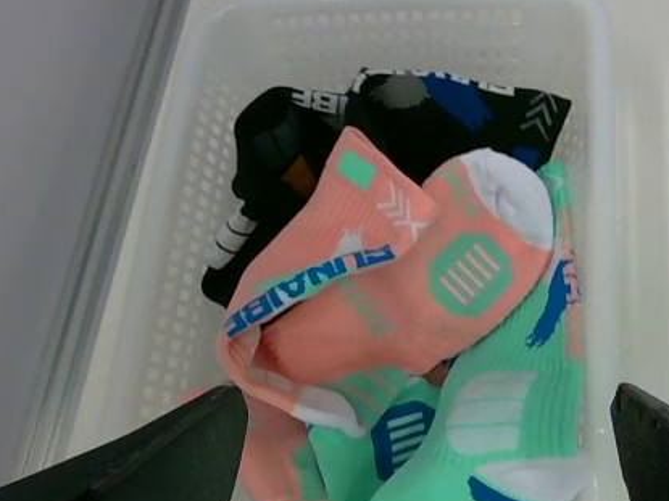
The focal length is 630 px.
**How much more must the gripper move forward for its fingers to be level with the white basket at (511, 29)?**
0.316 m

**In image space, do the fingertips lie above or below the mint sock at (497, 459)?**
Above

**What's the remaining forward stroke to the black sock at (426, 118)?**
0.249 m

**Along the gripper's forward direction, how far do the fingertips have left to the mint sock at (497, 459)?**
0.056 m

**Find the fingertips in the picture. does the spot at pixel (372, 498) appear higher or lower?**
Lower

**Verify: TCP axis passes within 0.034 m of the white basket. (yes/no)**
No

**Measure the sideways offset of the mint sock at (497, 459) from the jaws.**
Right 0.035 m

